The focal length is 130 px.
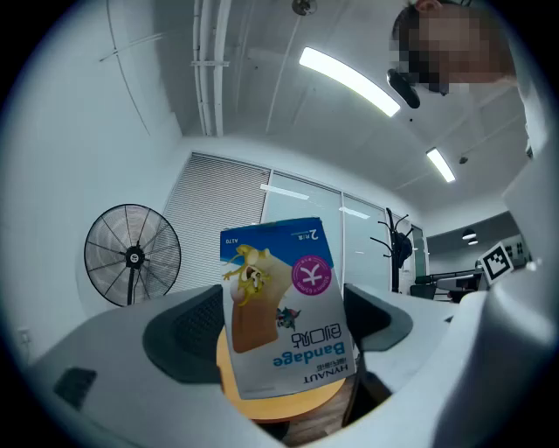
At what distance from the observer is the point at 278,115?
1800mm

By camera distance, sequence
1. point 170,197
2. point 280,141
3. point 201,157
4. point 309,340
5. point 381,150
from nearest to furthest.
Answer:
point 309,340, point 170,197, point 201,157, point 280,141, point 381,150

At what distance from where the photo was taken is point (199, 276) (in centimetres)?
106.9

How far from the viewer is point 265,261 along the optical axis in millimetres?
91

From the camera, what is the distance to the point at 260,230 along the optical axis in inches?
3.96

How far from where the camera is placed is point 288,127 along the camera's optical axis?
1.93 metres

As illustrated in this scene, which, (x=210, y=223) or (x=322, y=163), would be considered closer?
(x=210, y=223)

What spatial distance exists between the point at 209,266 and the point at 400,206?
3635 millimetres

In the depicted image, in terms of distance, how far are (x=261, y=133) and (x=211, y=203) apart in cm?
128.7

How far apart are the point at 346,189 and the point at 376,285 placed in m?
1.54

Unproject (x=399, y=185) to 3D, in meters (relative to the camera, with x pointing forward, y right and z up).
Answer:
(2.484, 2.828, 0.904)

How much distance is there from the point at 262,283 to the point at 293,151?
2.04m

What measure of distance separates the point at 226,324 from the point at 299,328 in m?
0.05

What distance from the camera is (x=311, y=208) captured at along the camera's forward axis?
162.0 centimetres

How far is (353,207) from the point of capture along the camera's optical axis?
1850mm

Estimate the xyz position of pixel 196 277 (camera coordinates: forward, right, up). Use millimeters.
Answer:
(1054, -804, -518)

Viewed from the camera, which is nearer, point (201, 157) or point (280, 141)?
point (201, 157)

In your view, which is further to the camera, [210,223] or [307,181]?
[307,181]

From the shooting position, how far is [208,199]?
50.67 inches

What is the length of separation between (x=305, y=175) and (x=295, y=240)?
1.79 m

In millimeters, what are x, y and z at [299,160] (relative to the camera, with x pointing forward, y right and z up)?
(1784, 247, 893)

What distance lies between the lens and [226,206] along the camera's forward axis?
4.353 ft

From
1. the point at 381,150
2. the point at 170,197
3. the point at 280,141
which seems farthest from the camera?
the point at 381,150
